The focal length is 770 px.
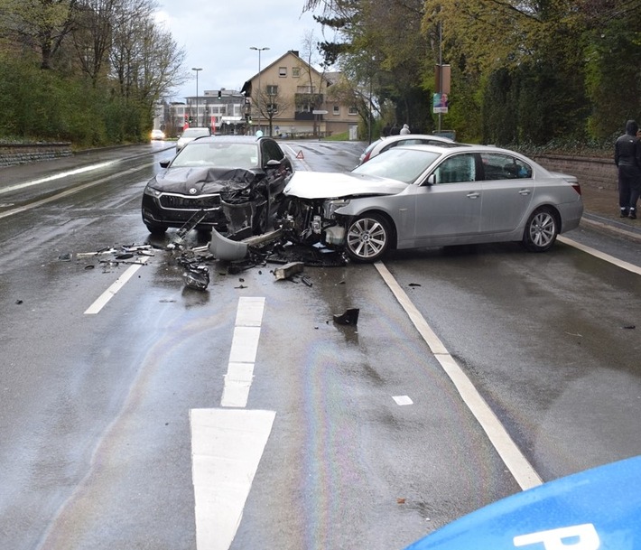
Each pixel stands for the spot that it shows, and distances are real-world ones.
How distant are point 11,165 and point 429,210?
74.5 feet

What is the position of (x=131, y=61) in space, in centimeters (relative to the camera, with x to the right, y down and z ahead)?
(-1498, -1688, 6134)

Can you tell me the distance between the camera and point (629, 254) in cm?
1145

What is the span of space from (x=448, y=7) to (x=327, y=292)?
19.4m

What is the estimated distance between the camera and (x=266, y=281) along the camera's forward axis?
9.16 meters

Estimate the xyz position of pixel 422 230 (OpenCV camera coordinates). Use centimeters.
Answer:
(137, -59, 1039)

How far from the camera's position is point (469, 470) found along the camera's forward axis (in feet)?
13.7

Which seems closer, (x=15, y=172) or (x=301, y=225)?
(x=301, y=225)

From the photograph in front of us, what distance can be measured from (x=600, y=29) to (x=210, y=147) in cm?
1391

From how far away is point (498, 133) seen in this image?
30.7 meters

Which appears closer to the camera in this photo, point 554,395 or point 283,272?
point 554,395

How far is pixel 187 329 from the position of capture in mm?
6977

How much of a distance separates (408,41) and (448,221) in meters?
29.7

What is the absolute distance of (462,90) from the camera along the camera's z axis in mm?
39531

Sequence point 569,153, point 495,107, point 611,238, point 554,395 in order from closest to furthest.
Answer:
point 554,395 → point 611,238 → point 569,153 → point 495,107

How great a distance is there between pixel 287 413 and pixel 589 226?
10.8 metres

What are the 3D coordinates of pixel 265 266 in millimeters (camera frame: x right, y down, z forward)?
(-705, -105, 10000)

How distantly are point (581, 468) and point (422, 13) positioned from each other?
34283 millimetres

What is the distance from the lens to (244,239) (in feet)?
34.4

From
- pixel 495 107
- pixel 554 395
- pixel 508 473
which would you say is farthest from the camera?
pixel 495 107

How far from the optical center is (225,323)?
7199 mm

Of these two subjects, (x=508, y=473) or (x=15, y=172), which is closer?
(x=508, y=473)

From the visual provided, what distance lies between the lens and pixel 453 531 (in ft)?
7.58
